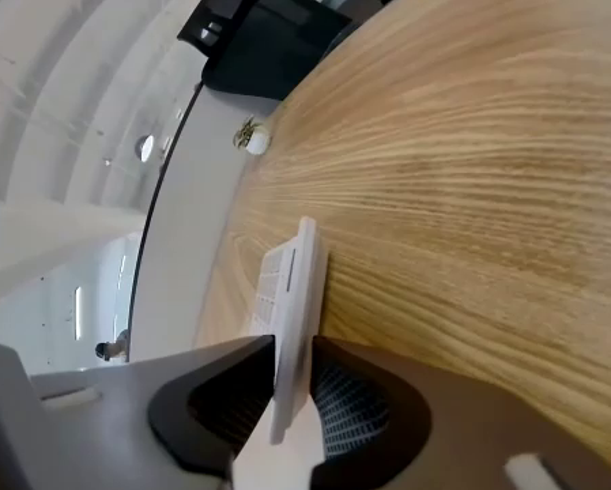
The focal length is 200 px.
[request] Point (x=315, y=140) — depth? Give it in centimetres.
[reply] 23.3 cm.
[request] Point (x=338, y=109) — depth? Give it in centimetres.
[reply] 20.3 cm.
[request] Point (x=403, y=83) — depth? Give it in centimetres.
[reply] 12.5 cm.
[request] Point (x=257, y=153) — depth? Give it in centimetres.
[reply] 43.2 cm.
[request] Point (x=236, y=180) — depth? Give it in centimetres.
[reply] 66.4 cm.
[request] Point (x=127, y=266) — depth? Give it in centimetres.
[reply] 408.3 cm.
